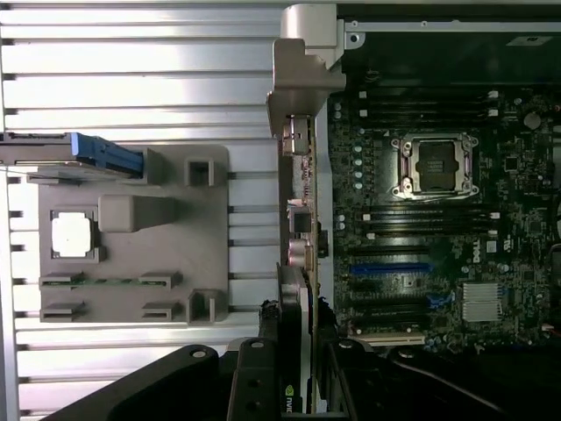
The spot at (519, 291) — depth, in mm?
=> 405 millimetres
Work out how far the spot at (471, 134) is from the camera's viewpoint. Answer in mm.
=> 396 millimetres
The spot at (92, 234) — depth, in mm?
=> 388 millimetres
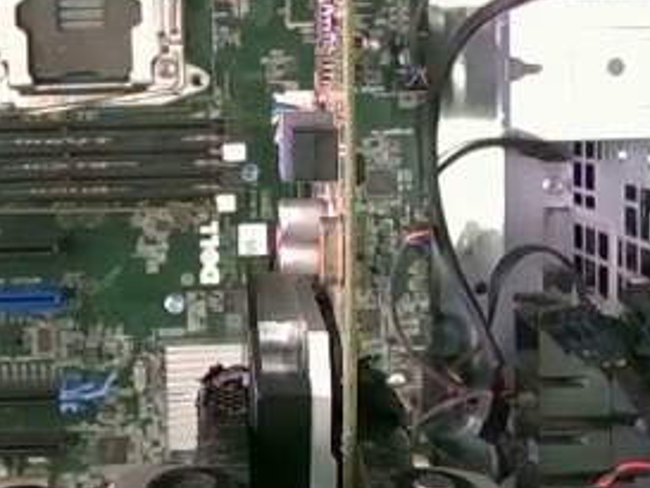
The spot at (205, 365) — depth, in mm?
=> 392 millimetres
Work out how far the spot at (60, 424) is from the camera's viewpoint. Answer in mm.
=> 394 millimetres
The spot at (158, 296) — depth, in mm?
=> 391 millimetres
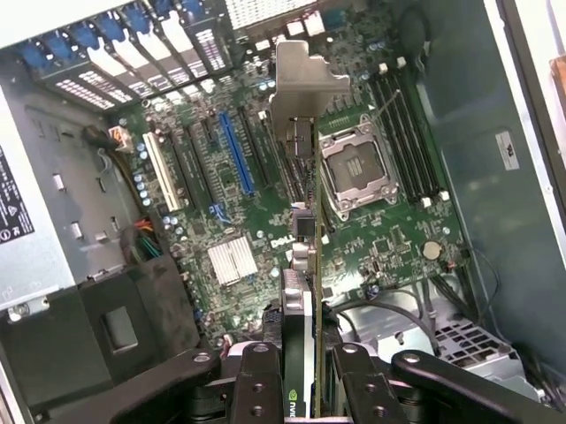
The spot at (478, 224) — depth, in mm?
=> 349 millimetres
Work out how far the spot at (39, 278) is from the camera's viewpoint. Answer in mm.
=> 236 millimetres
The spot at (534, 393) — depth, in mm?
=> 255 millimetres
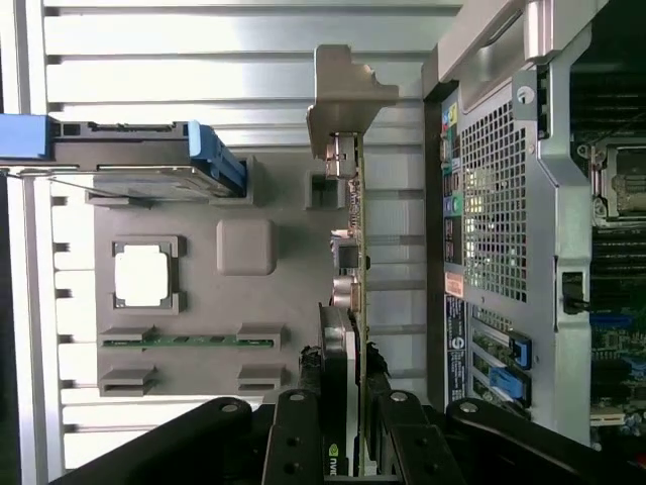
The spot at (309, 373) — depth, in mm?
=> 136 millimetres
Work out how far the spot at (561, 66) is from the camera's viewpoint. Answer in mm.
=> 194 millimetres
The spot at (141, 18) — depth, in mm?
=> 338 millimetres
